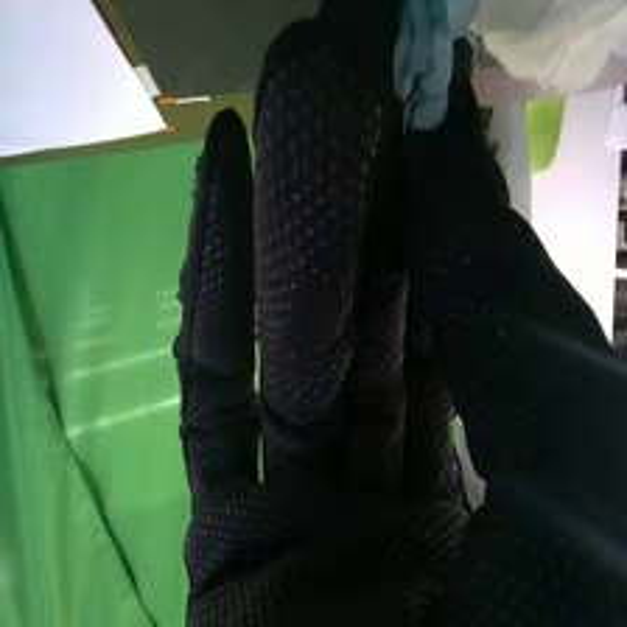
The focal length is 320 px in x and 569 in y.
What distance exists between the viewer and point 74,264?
1057 mm

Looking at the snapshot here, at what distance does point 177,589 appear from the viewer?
4.164 feet

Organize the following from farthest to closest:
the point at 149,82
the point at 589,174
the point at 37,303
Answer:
the point at 589,174 > the point at 37,303 > the point at 149,82

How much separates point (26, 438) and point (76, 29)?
52.40 inches

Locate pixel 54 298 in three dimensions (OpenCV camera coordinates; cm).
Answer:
(-88.4, -2.6, 105.6)

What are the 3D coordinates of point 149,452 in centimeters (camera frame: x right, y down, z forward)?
(-62.7, 29.7, 118.0)

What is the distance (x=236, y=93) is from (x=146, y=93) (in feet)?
0.21

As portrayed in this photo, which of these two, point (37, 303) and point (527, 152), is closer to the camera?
point (37, 303)

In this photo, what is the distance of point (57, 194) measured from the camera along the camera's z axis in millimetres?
1031

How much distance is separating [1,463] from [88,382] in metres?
0.31

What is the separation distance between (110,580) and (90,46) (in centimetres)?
140.6

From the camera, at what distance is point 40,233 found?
1035 millimetres

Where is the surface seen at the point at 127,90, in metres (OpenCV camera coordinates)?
(-0.123, -0.081, 0.204)

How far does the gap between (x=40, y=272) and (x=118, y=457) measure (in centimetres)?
43.6

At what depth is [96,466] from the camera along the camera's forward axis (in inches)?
44.81

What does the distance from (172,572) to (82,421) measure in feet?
1.54

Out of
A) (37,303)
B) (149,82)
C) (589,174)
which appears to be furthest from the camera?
(589,174)

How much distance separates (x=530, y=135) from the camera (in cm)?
235.0

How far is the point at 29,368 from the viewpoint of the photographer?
1.05 m

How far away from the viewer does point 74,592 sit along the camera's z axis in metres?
1.17

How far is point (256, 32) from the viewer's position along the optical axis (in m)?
0.17

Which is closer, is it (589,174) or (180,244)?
(180,244)

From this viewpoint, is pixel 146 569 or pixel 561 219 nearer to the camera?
pixel 146 569
